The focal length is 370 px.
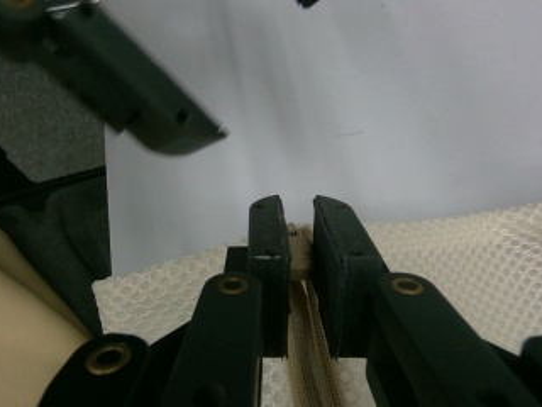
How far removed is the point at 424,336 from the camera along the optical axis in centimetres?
5.5

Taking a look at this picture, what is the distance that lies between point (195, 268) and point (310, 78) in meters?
0.109

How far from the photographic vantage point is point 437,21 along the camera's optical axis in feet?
0.634

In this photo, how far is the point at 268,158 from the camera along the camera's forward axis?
17.1 cm

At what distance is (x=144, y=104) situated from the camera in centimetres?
7.7

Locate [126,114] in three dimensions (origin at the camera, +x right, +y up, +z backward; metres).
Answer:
(-0.032, 0.019, -0.080)

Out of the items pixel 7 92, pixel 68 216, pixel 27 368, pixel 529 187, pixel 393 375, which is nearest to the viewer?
pixel 393 375

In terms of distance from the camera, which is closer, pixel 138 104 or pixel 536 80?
pixel 138 104

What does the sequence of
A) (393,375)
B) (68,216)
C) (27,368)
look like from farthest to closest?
(68,216)
(27,368)
(393,375)

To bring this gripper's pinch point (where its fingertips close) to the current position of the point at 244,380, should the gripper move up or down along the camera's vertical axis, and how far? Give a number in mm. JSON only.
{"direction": "down", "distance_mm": 17}

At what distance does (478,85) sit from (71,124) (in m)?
0.891

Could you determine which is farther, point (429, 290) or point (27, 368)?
point (27, 368)

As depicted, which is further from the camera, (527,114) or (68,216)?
(68,216)

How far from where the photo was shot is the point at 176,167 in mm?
171

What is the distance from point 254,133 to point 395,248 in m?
0.082

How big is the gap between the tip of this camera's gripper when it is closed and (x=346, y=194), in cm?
5.9

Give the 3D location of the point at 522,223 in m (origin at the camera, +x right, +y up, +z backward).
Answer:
(0.091, -0.007, -0.134)

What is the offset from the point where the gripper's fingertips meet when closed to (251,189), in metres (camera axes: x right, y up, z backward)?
(-0.016, 0.013, -0.054)

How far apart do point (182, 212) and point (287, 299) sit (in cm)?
9.9

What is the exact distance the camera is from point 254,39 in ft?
0.632

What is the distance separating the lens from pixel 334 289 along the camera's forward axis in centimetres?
7.5

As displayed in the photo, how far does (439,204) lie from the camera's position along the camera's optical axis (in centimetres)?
16.1

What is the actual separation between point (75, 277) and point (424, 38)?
0.241 meters

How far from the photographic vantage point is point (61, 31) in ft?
0.226

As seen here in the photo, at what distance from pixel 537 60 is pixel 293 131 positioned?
5.02 inches

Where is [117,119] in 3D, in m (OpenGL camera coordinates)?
(-0.034, 0.019, -0.081)

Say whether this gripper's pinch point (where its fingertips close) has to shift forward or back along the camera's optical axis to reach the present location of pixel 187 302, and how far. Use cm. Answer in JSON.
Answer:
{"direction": "forward", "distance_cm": 2.7}
